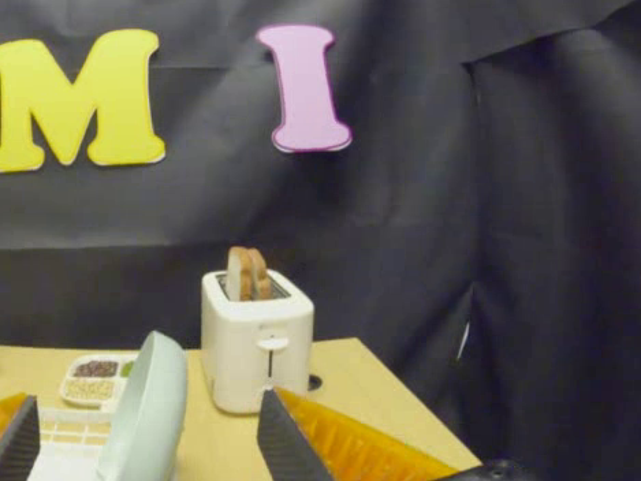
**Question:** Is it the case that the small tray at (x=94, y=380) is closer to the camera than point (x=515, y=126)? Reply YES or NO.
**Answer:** YES

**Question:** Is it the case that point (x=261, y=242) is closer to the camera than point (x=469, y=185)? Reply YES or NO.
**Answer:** YES

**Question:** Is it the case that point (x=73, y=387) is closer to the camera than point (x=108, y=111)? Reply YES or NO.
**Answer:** YES

